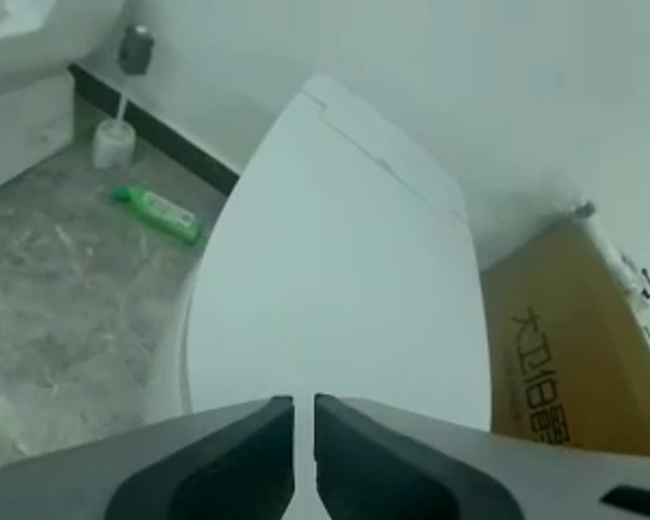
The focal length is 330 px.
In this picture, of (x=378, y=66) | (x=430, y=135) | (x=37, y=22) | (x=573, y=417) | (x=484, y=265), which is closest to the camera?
(x=37, y=22)

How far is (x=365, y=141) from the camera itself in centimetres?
51.6

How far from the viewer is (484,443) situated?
7.4cm

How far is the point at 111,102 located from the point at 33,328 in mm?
688

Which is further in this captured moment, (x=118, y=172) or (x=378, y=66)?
(x=118, y=172)

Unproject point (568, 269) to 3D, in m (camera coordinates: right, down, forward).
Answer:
(0.598, 0.031, 0.714)

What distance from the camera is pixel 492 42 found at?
0.57m

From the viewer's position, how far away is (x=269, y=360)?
226 mm

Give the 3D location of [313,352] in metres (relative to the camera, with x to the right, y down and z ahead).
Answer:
(-0.009, 0.073, 0.254)

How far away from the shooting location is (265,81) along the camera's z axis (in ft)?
2.34

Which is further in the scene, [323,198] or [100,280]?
[100,280]

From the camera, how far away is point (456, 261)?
1.627ft

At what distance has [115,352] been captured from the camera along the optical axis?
0.56m

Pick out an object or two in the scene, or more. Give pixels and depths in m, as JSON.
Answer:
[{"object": "lid", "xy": [345, 267], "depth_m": 0.328}, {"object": "green bottle", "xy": [159, 206], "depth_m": 0.747}]

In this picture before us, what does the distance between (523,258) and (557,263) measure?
0.12m

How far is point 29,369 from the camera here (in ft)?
1.45

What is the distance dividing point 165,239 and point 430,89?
72.4 centimetres

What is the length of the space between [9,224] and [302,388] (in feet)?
2.42
